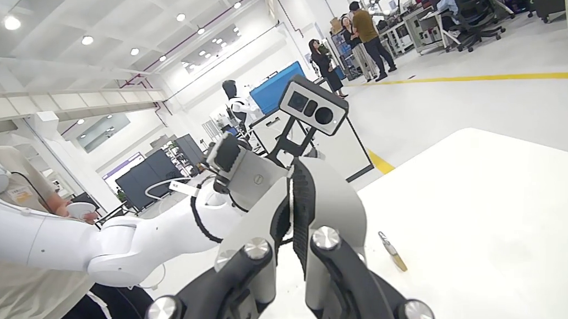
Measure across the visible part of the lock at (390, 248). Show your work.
Real size ≈ 6.9 cm
Opposite edges: (379, 231), (404, 271)
Size in pixels = √((404 - 379)² + (271 - 231)²) = 47 px
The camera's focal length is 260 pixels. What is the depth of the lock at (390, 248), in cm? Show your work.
Distance from the camera = focal length · real size / size in pixels = 260 · 6.9 / 47 = 38.2 cm
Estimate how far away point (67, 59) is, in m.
4.630
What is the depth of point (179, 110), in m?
6.421
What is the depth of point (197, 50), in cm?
634.0
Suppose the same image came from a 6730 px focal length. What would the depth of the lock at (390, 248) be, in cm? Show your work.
Distance from the camera = focal length · real size / size in pixels = 6730 · 6.9 / 47 = 988.0 cm
